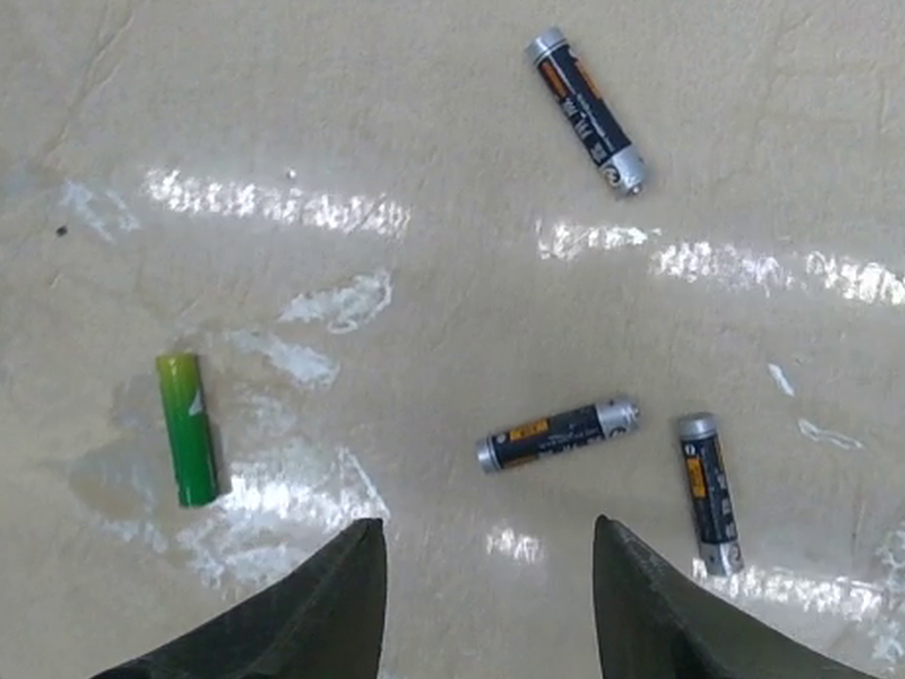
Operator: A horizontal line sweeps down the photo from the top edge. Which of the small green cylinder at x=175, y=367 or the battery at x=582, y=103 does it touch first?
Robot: the battery
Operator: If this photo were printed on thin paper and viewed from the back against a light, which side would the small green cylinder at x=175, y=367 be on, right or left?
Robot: right
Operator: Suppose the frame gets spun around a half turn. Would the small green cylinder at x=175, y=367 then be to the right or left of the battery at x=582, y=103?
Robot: right
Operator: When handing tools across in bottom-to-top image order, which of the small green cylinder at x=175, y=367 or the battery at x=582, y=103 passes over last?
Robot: the battery
